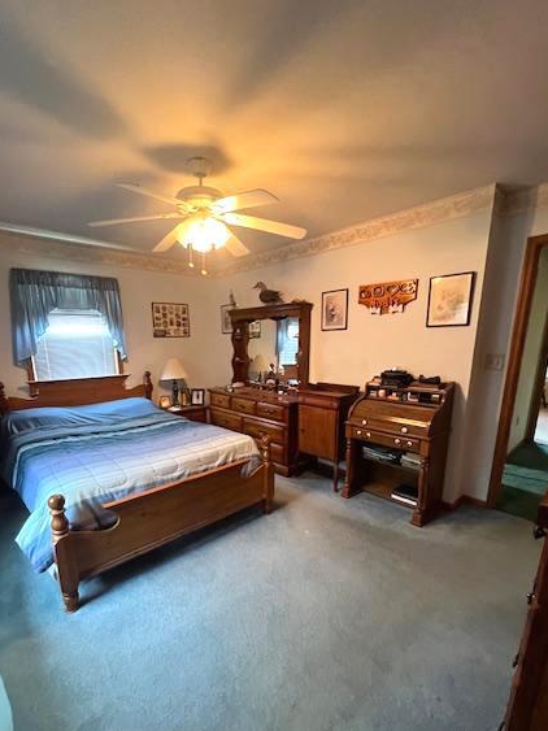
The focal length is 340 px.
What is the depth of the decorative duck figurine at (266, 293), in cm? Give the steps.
Edges: (253, 286), (281, 302)
Physical size ≈ 38.0 cm
Apparent size = √((281 - 253)² + (302 - 286)²) = 32 px
Depth = focal length × physical size / apparent size = 340 × 38.0 / 32 = 403.8 cm
